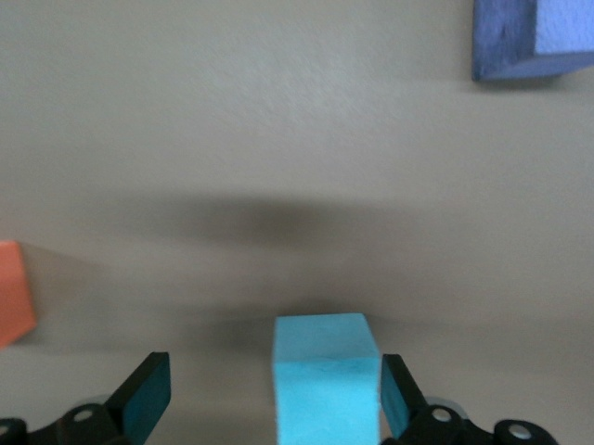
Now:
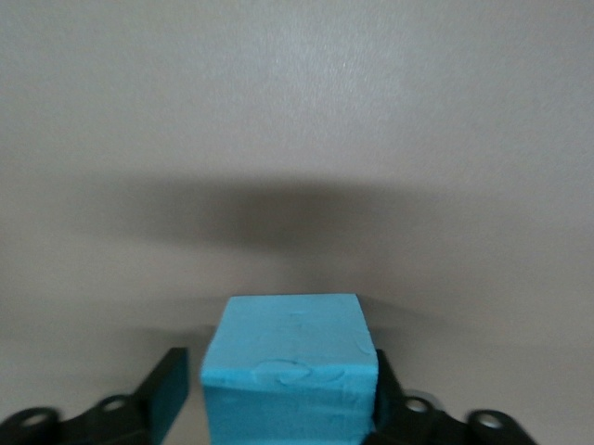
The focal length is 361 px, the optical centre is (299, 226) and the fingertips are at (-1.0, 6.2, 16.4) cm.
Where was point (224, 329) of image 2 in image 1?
[280, 338]
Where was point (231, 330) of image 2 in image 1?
[285, 338]
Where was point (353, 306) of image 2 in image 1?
[361, 321]
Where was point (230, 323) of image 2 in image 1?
[283, 334]
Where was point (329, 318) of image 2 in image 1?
[347, 330]
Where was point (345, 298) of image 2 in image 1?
[356, 316]
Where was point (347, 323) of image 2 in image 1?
[359, 332]
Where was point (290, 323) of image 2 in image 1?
[321, 333]
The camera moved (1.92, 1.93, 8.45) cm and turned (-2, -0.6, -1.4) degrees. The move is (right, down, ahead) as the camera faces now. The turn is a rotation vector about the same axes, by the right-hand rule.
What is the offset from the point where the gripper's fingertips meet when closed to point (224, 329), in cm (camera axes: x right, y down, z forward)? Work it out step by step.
Match in image 1: (280, 338)
Lens distortion: small
With the camera's turn undone = (280, 338) rotated by (2, 0.6, 1.4) degrees = (281, 324)
Parallax in x = 281 − 224 = 57 px
Pixels from centre = 281 − 299 = -18 px
Depth = (focal length × move right − pixels from centre × move ahead) ÷ parallax = (361 × 1.92 − (-18) × 8.45) ÷ 57 = (693.12 − (-152.1)) ÷ 57 = 845.22 ÷ 57 = 14.8 cm
Right of the camera = (x − centre x) × depth ÷ focal length = (224 − 299) × 14.8 ÷ 361 = -3.1 cm
Down from the camera = (y − centre y) × depth ÷ focal length = (329 − 226) × 14.8 ÷ 361 = 4.2 cm
Offset = (right, down, depth) − fingertips = (-3.1, 4.2, 14.8) − (-1.0, 6.2, 16.4) = (-2.1, -2.0, -1.6) cm
Is that point where the fingertips would close? no
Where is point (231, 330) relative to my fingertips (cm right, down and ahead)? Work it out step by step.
Match in image 1: (285, 338)
Lens distortion: small
With the camera's turn undone = (285, 338) rotated by (2, 0.6, 1.4) degrees = (286, 324)
Parallax in x = 286 − 231 = 55 px
Pixels from centre = 286 − 299 = -13 px
Depth = (focal length × move right − pixels from centre × move ahead) ÷ parallax = (361 × 1.92 − (-13) × 8.45) ÷ 55 = (693.12 − (-109.85)) ÷ 55 = 802.97 ÷ 55 = 14.6 cm
Right of the camera = (x − centre x) × depth ÷ focal length = (231 − 299) × 14.6 ÷ 361 = -2.8 cm
Down from the camera = (y − centre y) × depth ÷ focal length = (330 − 226) × 14.6 ÷ 361 = 4.2 cm
Offset = (right, down, depth) − fingertips = (-2.8, 4.2, 14.6) − (-1.0, 6.2, 16.4) = (-1.8, -2.0, -1.8) cm
Is that point where the fingertips would close? no
